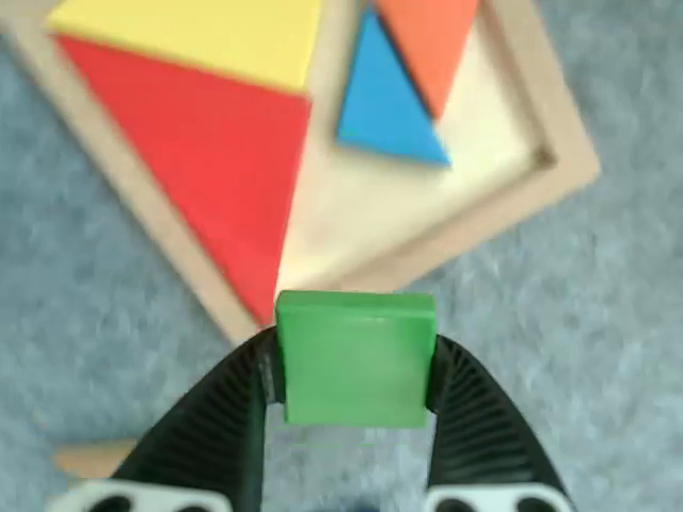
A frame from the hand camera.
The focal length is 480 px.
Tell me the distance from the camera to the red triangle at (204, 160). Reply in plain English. Looks like 0.13 m.
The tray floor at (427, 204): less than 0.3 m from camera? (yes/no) yes
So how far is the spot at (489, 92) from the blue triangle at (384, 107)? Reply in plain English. I get 0.03 m.
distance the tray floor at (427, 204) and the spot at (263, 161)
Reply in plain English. About 0.05 m.
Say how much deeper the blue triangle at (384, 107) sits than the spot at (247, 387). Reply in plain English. 0.03 m.
